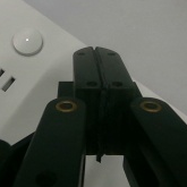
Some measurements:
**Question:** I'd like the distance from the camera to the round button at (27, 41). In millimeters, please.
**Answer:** 118 millimeters

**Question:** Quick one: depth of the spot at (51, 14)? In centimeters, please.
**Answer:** 15.8 centimeters

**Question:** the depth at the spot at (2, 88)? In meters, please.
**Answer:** 0.112 meters

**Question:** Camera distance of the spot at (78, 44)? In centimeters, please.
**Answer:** 12.4 centimeters

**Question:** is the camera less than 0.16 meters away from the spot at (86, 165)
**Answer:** yes

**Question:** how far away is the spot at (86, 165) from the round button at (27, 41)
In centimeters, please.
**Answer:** 6.5 centimeters

